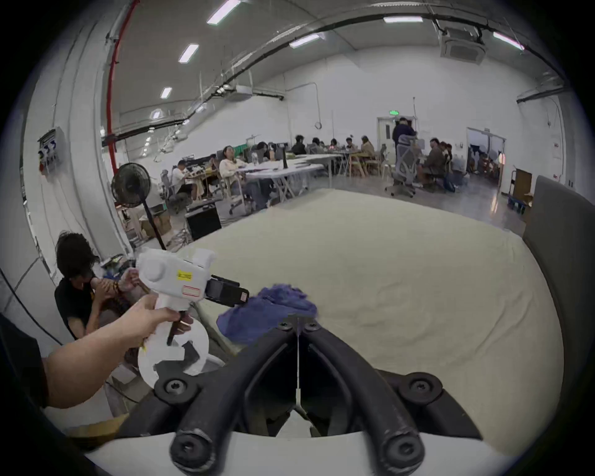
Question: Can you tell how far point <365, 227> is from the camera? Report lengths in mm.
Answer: 910 mm from the camera.

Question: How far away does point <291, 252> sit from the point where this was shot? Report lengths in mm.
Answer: It's roughly 771 mm from the lens.

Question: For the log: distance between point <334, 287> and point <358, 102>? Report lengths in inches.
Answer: It's about 306.0 in.

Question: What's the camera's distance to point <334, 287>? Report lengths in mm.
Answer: Point <334, 287> sits about 564 mm away.

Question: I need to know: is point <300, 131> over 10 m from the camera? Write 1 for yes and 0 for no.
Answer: 0

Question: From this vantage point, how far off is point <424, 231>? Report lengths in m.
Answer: About 0.802 m from the camera.

